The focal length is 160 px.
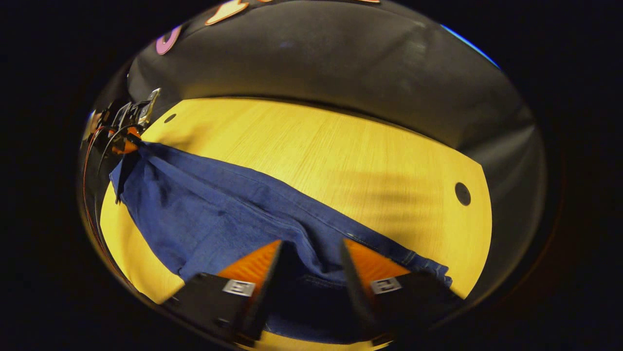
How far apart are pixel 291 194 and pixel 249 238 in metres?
0.07

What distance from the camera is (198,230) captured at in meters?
0.14

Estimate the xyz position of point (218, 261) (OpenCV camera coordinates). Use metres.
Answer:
(-0.103, 0.101, 0.125)

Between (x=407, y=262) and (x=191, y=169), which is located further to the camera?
(x=191, y=169)

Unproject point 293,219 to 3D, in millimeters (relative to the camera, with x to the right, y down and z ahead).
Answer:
(-20, 48, 160)

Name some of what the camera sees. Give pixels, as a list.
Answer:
- yellow wood tabletop (340, 146)

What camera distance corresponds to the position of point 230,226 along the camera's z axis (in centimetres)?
15.0

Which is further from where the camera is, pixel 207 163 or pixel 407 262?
pixel 207 163

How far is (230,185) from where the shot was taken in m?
0.19

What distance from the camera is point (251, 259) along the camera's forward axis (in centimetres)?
9.7

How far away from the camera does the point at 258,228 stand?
15.3cm

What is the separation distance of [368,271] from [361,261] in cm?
1.5

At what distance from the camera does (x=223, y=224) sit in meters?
0.15

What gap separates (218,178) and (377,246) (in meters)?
0.23

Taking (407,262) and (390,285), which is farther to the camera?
(407,262)

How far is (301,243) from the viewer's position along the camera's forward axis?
0.461 ft

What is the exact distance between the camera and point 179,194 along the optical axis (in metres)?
0.18

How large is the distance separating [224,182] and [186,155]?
0.414 ft
